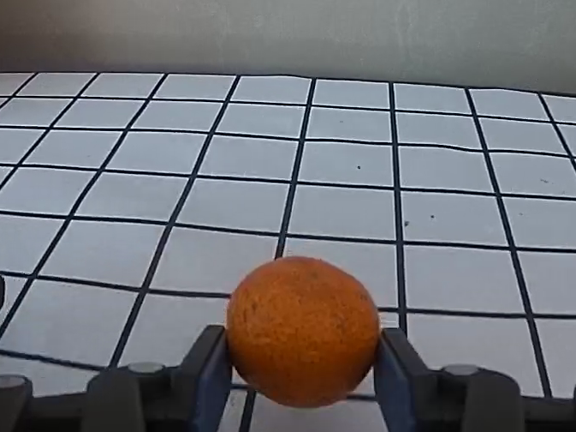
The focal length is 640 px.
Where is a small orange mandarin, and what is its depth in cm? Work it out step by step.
Position in the image: (302, 327)
Edge pixels: (237, 288), (366, 374)
Size in the image = sqrt((366 - 237)^2 + (374 - 288)^2) = 155 px
Actual size ≈ 3.4 cm
Depth = focal length * actual size / size in the image = 640 * 3.4 / 155 = 14.0 cm
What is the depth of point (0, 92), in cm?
38.2
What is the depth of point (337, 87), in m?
0.386
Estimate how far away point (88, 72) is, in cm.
40.6
